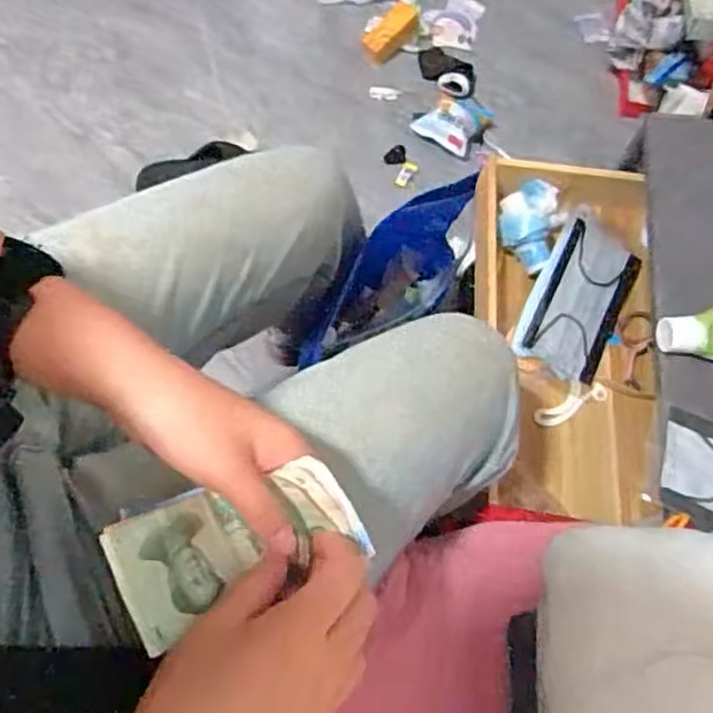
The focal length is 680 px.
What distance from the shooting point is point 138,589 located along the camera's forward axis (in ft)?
1.081

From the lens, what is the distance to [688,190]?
0.687 m

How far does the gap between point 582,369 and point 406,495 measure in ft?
1.169

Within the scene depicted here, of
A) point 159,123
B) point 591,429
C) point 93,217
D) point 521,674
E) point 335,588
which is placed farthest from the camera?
point 159,123

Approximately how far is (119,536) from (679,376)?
0.495 meters

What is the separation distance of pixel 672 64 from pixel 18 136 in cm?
114.5

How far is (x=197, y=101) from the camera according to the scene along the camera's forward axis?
120.2 centimetres

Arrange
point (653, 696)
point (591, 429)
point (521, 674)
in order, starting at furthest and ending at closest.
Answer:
point (591, 429) → point (521, 674) → point (653, 696)

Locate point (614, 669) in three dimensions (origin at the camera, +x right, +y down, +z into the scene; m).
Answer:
(0.138, 0.167, 0.360)

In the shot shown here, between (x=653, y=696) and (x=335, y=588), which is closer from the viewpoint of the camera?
(x=335, y=588)

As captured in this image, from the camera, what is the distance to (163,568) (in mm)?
340

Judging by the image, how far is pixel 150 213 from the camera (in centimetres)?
52.9

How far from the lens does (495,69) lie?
1.282m

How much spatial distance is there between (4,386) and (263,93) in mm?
1007

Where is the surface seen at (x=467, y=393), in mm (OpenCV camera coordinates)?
(79, 27, 482)

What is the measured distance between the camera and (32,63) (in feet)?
4.057

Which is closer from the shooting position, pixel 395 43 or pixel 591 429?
pixel 591 429

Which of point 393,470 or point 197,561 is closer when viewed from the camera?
point 197,561

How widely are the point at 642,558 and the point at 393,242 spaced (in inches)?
24.39

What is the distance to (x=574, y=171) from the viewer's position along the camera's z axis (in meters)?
0.763

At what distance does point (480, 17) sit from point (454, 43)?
0.278 feet

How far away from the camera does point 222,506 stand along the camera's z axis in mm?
376

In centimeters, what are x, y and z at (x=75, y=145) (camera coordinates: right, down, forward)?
(-48.1, -36.1, 115.6)
